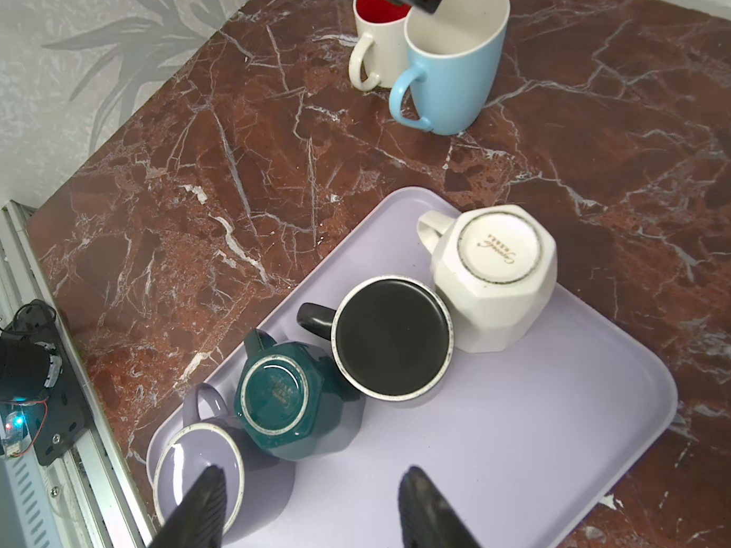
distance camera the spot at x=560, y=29 Roughly 16.9 inches.
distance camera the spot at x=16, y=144 Roughly 18.6 inches.
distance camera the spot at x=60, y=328 Roughly 15.8 inches.
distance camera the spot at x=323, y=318 Roughly 10.6 inches.
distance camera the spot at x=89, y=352 Roughly 15.1 inches.
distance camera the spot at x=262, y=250 Roughly 15.5 inches.
